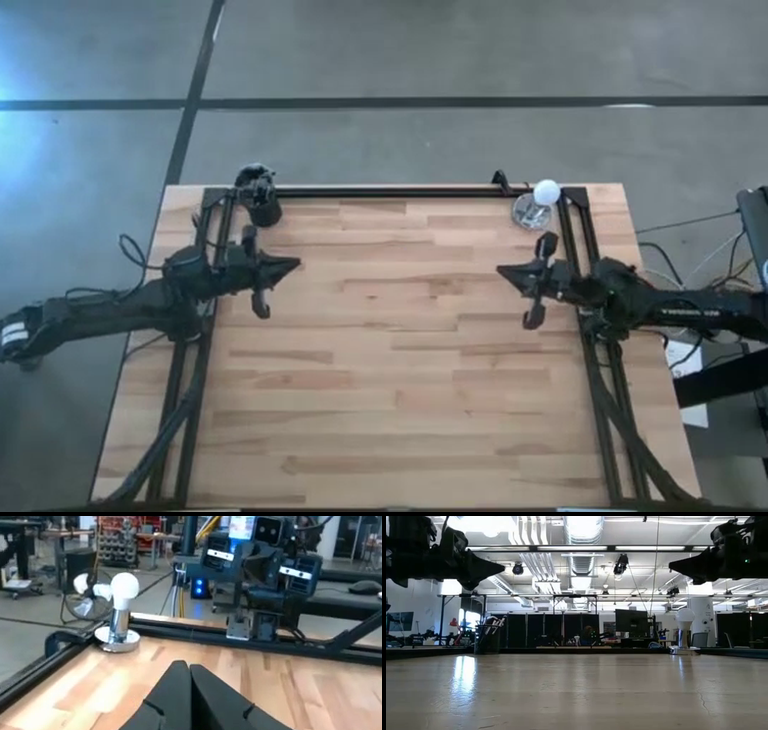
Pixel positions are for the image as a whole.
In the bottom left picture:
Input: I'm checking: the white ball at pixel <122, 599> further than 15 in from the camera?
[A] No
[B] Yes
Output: B
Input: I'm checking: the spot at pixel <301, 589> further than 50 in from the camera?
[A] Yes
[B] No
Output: B
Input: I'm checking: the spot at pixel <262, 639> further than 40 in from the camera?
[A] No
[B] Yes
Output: A
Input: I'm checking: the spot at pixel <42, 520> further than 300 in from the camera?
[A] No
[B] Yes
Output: A
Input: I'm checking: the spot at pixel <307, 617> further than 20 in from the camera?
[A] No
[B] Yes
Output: B
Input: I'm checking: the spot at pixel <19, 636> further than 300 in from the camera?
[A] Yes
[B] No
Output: B
